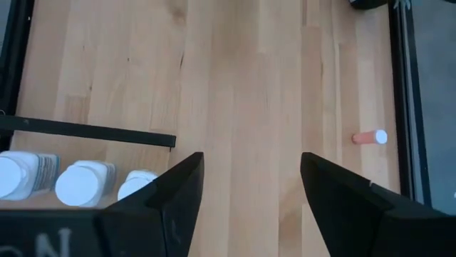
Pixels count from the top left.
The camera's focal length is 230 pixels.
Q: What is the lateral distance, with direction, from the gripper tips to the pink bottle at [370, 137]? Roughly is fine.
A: 0.26 m right
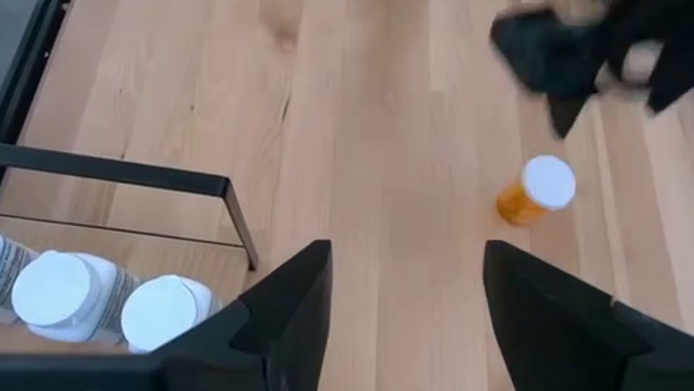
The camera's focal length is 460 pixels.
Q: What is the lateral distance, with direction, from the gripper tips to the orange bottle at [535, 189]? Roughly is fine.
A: 0.13 m right
